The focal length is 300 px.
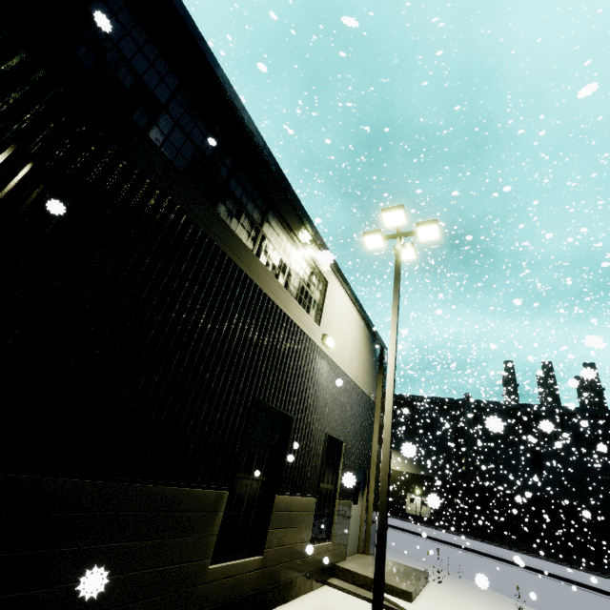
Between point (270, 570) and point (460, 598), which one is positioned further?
point (460, 598)

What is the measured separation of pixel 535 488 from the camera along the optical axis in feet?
120

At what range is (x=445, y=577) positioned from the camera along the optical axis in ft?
34.6

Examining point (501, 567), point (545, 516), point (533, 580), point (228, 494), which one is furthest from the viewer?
point (501, 567)

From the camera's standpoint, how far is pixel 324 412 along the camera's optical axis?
8.30 meters

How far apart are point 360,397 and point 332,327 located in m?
3.48

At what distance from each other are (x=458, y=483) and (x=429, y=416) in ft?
29.6

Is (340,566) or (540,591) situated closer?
(340,566)

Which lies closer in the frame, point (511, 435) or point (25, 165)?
point (25, 165)

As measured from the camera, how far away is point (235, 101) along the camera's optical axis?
5.56 m

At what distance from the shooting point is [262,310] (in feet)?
20.0

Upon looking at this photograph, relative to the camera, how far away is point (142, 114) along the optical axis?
420cm

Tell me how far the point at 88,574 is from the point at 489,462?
49239 mm

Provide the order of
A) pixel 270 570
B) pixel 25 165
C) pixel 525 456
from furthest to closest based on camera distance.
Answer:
1. pixel 525 456
2. pixel 270 570
3. pixel 25 165

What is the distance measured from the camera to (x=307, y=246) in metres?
8.02

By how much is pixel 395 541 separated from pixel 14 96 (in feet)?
74.6

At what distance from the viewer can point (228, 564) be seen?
4879 mm

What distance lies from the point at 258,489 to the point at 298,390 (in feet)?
7.05

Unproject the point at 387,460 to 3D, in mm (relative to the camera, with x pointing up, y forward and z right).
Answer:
(-3585, 7016, 1896)

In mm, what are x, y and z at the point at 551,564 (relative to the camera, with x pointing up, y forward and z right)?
(-17337, 20359, 16447)

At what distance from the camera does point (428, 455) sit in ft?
142

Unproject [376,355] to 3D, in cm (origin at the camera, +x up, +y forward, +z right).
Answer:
(-221, 1320, 311)

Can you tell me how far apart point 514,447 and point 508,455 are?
49.0 inches
